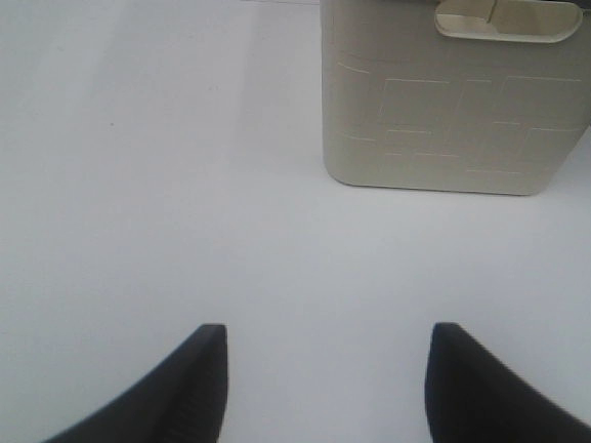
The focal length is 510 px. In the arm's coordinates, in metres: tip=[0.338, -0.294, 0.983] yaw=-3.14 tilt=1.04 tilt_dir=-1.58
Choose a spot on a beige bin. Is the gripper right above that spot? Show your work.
Beige bin: pixel (461, 97)
Where the gripper would land: below the picture
Offset right in the picture ~ 0.100 m
Offset up in the picture ~ 0.245 m
Picture right, in the arm's axes = (cos(yaw), sin(yaw)) = (cos(-3.14), sin(-3.14)) = (-1.000, -0.002)
Picture up, in the arm's axes = (-sin(yaw), cos(yaw)) = (0.002, -1.000)
Move = offset right * picture right + offset up * picture up = 0.100 * (-1.000, -0.002) + 0.245 * (0.002, -1.000) = (-0.100, -0.245) m
Goal = tip + move = (0.338, -0.294) + (-0.100, -0.245) = (0.238, -0.539) m
Distance to move = sqrt((-0.100)**2 + (-0.245)**2) = 0.265 m
Lined up (within 0.02 m)? 0.265 >= 0.02, so no
